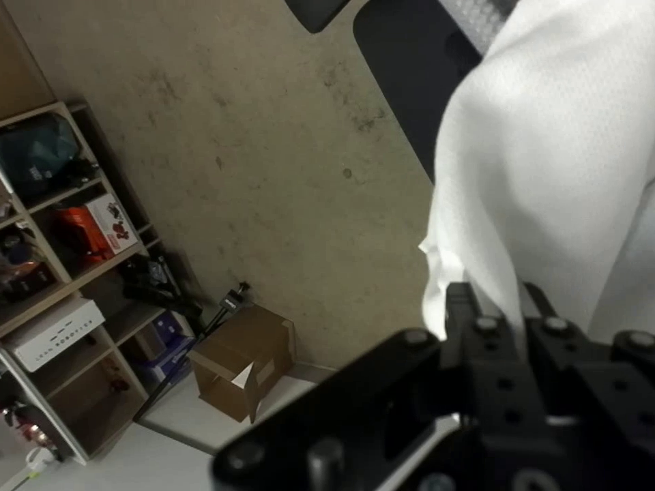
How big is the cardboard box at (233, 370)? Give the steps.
Real size ≈ 49.1 cm
Opposite edges: (209, 404), (274, 313)
Apparent size = √((274 − 209)² + (404 − 313)²) = 112 px
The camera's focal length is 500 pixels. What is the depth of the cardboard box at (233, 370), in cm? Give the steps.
Distance from the camera = focal length × real size / apparent size = 500 × 49.1 / 112 = 219.2 cm
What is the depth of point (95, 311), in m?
2.151
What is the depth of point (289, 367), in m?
2.286
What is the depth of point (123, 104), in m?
1.992
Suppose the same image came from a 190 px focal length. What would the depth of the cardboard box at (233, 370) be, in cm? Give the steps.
Distance from the camera = focal length × real size / apparent size = 190 × 49.1 / 112 = 83.3 cm
